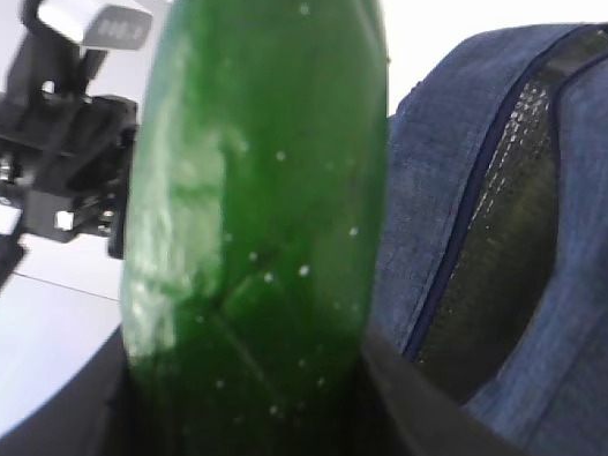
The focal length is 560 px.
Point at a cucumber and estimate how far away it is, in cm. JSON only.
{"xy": [257, 182], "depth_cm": 7.5}
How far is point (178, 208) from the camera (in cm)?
7.7
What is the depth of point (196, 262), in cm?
7.8
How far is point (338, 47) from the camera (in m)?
0.075
